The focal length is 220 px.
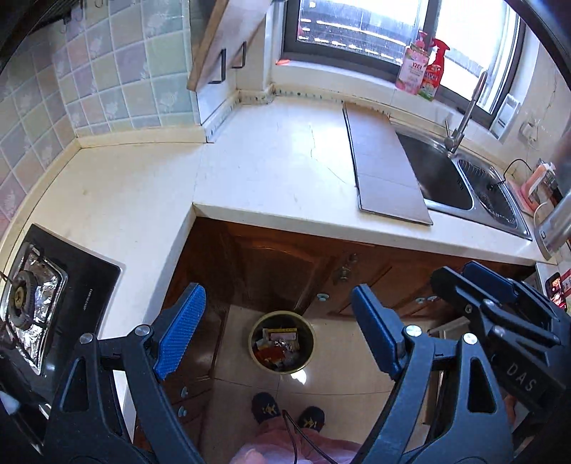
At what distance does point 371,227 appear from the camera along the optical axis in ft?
1.20

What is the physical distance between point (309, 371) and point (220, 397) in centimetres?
42.2

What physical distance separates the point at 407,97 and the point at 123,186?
0.94 meters

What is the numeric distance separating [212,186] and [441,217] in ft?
1.63

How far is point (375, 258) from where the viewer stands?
0.44m

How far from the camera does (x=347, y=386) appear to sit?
2.569 ft

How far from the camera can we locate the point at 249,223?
1.256 ft

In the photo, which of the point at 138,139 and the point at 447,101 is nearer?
the point at 138,139

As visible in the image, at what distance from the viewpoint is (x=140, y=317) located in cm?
23.6

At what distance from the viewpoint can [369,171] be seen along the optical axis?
45.5 centimetres

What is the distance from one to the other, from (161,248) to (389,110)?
33.01 inches

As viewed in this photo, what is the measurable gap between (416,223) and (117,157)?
28.70 inches

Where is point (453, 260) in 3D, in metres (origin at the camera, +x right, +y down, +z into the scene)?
(0.425, 0.086, 0.413)

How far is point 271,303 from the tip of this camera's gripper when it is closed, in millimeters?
766

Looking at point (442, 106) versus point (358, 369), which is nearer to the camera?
point (442, 106)

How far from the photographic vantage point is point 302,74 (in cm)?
62.8

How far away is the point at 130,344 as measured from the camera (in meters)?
0.06

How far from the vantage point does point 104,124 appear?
1.401 feet

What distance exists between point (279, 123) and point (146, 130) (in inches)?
14.13

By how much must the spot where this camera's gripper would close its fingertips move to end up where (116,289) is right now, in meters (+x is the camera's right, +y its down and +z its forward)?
(-0.247, 0.062, 0.124)

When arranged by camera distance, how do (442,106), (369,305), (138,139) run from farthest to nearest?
(442,106) → (138,139) → (369,305)

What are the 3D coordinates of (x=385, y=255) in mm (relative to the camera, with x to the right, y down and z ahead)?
(219, 62, 422)

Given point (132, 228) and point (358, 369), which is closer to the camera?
point (132, 228)

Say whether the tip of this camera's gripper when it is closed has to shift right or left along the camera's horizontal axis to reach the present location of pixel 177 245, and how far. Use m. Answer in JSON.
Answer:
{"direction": "left", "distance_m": 0.166}

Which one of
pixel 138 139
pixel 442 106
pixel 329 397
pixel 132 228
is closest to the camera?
pixel 132 228

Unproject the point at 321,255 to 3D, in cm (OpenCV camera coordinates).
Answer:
(8.4, 6.1, 44.8)

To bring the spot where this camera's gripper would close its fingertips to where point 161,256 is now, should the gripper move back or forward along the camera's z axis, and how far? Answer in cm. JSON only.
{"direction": "forward", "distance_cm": 17.1}
